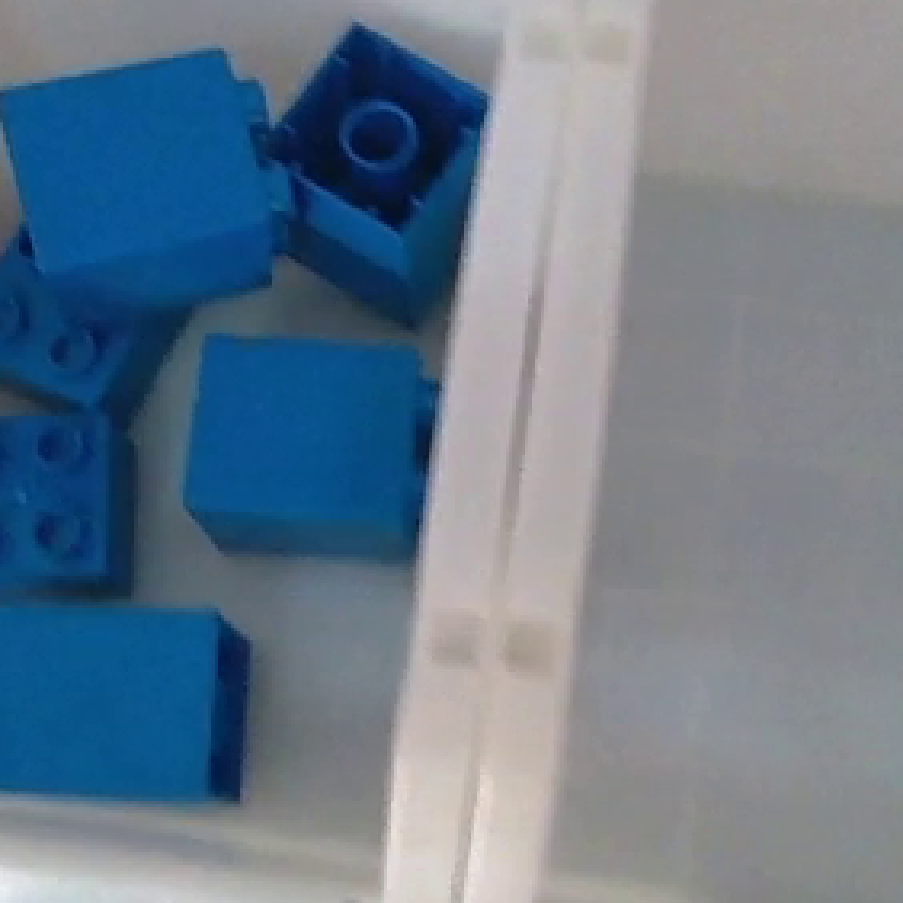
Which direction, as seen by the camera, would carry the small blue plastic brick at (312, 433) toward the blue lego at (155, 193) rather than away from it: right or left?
left
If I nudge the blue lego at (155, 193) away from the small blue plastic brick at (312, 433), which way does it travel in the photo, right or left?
left
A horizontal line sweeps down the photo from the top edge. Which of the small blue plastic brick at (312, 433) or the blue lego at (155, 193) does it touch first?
the blue lego
